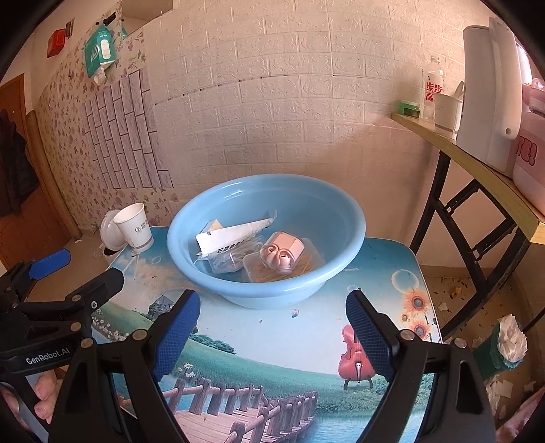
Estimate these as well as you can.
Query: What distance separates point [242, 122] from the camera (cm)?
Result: About 64.7 cm.
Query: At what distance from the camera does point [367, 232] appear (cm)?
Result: The camera is 81.4 cm from point [367, 232].
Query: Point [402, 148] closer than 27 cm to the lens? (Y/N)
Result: N
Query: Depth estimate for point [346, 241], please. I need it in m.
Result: 0.234 m.
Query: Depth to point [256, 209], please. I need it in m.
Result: 0.377 m or so.
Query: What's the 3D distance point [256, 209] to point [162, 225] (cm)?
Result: I get 92.8 cm.
